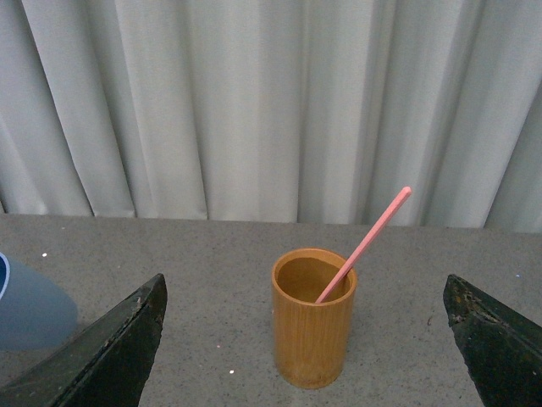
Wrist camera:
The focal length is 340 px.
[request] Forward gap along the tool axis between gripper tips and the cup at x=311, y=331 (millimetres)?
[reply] 136
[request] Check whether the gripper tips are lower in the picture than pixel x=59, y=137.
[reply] yes
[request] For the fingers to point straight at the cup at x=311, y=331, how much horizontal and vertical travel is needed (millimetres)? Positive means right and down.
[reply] +28, +184
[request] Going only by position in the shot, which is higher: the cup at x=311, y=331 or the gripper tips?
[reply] the gripper tips
